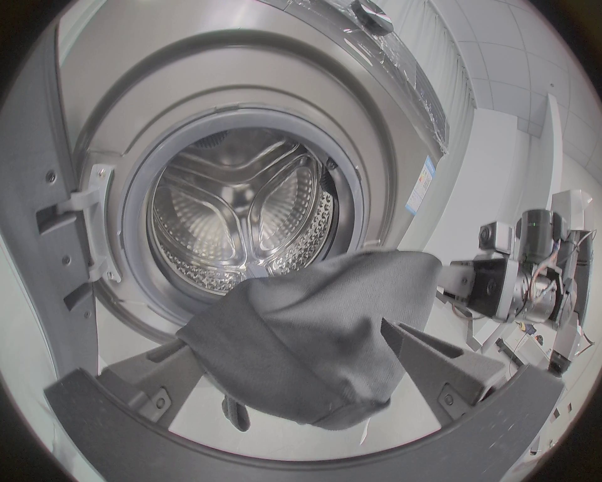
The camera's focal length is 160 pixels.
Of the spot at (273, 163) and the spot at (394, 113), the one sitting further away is the spot at (273, 163).
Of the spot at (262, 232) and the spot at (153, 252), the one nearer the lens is the spot at (153, 252).
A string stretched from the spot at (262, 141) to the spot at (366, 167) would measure 31.5 cm.
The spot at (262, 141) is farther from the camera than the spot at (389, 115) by 22.7 cm.
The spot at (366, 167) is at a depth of 20.5 cm.
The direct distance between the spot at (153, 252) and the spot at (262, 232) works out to 35.7 cm.
